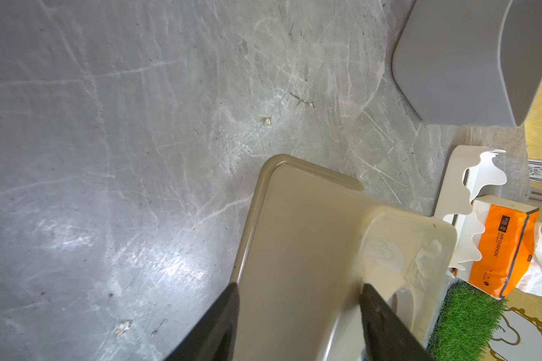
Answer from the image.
| the tissue box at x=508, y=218 lateral offset from the jaws (centimetres; count left as positive) | -36.3 |
| the tissue box approach-axis distance ahead of gripper (centimetres) | 22.1 |
